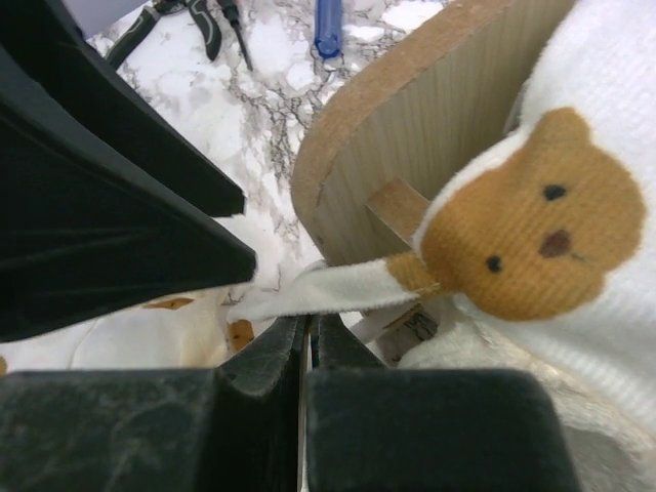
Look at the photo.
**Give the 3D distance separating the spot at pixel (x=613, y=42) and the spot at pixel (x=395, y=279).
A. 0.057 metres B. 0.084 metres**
A

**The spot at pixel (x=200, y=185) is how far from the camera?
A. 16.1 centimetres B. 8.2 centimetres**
A

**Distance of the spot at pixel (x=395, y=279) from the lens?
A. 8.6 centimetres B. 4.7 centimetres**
A

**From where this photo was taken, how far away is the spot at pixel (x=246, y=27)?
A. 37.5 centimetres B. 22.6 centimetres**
A

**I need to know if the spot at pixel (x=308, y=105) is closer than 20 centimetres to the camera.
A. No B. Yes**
A

